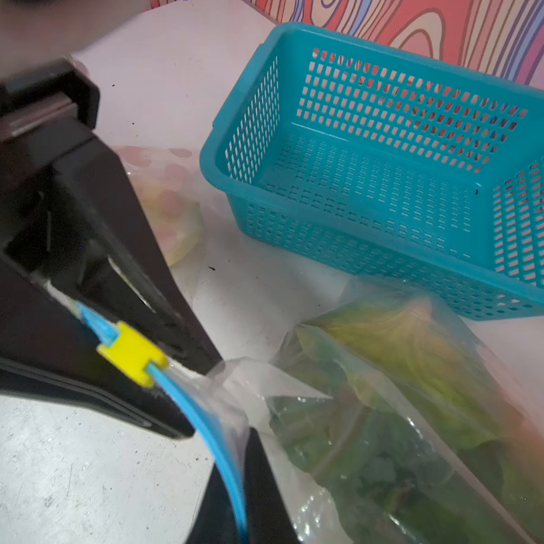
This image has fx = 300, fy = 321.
Aiming the tool tip at the yellow slider at <131, 360> without moving forward requires 0.029 m to the left and 0.031 m up.
